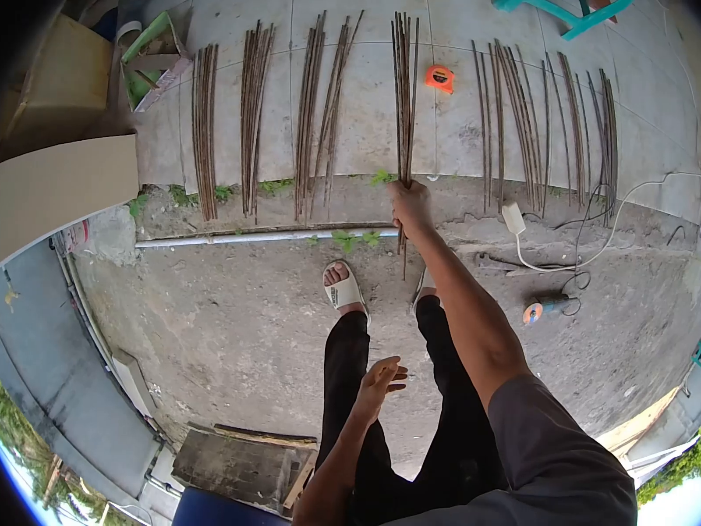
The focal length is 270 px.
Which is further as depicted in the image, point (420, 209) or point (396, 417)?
point (396, 417)

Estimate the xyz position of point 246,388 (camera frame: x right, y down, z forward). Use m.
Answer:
(-0.542, 0.628, 1.188)

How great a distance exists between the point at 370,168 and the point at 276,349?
82.2cm

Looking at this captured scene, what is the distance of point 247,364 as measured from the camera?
112.4 cm

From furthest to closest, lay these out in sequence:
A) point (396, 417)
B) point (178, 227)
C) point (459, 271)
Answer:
point (396, 417), point (178, 227), point (459, 271)

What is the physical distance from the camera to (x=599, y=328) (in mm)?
904

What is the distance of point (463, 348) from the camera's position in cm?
35.9

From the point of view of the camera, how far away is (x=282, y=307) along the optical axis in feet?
3.235

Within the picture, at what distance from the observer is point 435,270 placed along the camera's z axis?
414 mm

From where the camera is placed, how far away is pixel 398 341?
1016 millimetres

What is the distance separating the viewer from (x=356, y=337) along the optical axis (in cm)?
74.4

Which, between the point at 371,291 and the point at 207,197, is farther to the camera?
the point at 371,291

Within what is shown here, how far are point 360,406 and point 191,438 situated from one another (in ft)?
5.734

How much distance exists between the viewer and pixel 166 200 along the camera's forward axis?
82.2 centimetres

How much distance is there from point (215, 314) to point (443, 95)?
1.142 m

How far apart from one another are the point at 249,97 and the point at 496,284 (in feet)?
3.434

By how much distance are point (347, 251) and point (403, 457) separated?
1443 mm

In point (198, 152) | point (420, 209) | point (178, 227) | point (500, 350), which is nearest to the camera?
point (500, 350)

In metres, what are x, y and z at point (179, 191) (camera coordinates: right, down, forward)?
(-0.596, -0.248, 0.770)

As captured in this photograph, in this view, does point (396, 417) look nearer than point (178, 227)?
No

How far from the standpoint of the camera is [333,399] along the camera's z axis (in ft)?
1.944

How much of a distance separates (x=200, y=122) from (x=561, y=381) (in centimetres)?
204.2

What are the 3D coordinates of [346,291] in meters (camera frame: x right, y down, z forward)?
(-0.013, 0.091, 0.877)
